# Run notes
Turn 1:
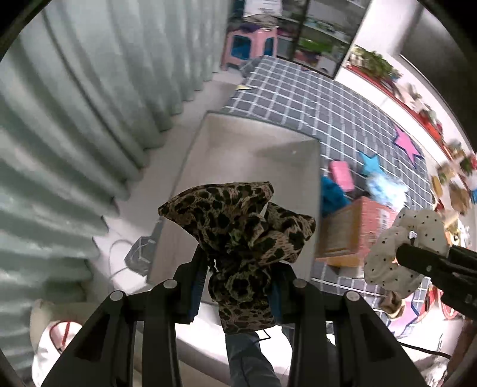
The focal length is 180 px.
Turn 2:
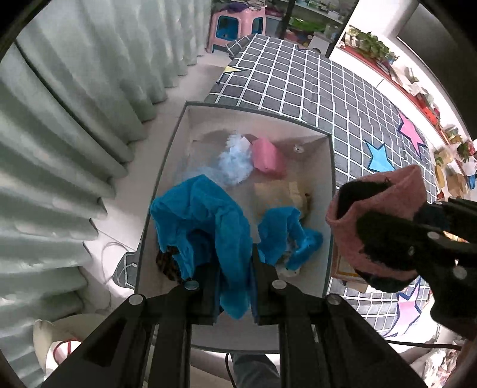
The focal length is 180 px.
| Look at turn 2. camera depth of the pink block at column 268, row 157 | 245 millimetres. |
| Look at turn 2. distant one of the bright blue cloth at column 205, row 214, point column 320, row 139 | Point column 320, row 139. |
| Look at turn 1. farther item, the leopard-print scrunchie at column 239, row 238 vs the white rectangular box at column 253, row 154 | The white rectangular box. |
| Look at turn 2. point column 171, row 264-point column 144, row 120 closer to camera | Point column 171, row 264. |
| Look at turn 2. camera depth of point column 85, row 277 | 693 millimetres. |
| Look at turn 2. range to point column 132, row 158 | 850 millimetres. |
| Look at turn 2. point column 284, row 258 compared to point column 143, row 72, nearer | Point column 284, row 258. |
